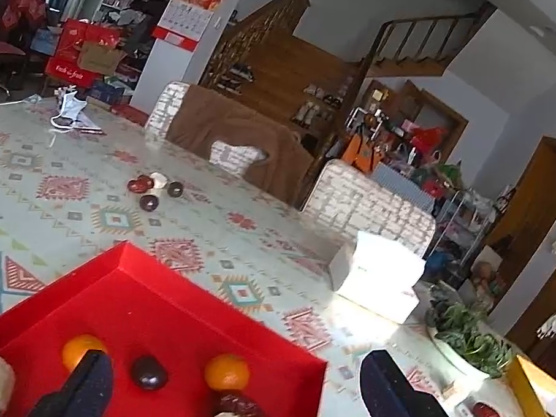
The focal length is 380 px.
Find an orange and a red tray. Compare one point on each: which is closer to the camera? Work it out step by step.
Orange: at (227, 371), depth ≈ 28.6 cm
Red tray: at (124, 299), depth ≈ 34.3 cm
Compare the depths: 28.6 < 34.3
Closer to the camera: orange
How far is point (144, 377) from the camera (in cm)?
25.9
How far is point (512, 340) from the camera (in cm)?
244.8
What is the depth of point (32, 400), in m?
0.212
